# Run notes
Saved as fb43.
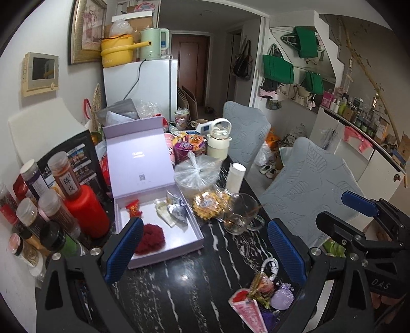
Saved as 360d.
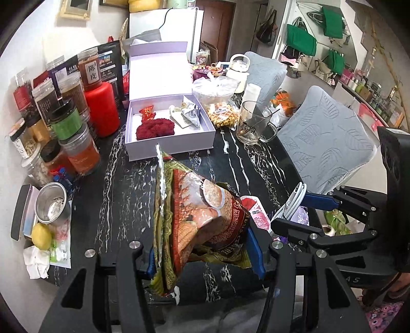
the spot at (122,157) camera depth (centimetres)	36.9
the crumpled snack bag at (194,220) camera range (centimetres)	7.3
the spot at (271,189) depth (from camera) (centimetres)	36.2
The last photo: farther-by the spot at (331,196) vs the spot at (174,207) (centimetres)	5.9
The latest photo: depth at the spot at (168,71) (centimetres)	47.6
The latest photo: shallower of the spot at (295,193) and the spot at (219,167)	spot at (295,193)
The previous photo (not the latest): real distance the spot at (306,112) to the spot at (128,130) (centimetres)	214.3
